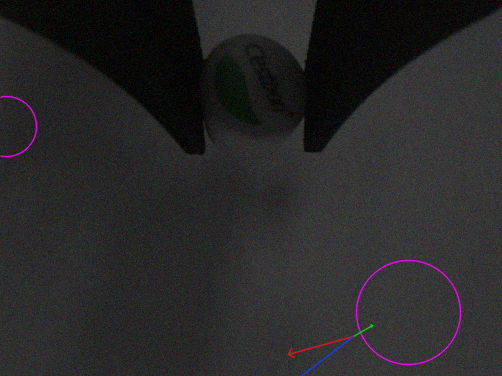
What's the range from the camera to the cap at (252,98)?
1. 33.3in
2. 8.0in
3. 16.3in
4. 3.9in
4.
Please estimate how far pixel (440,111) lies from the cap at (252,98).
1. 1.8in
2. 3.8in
2.
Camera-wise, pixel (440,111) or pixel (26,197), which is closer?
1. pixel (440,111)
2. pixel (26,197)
2.
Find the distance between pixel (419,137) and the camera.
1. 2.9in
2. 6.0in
2.
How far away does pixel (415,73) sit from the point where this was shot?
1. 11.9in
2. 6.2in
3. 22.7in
2.
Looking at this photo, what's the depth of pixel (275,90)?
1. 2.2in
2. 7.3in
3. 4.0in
3.
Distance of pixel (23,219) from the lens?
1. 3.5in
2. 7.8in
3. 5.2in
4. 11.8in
3.
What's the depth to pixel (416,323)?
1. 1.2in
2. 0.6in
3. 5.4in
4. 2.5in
3.
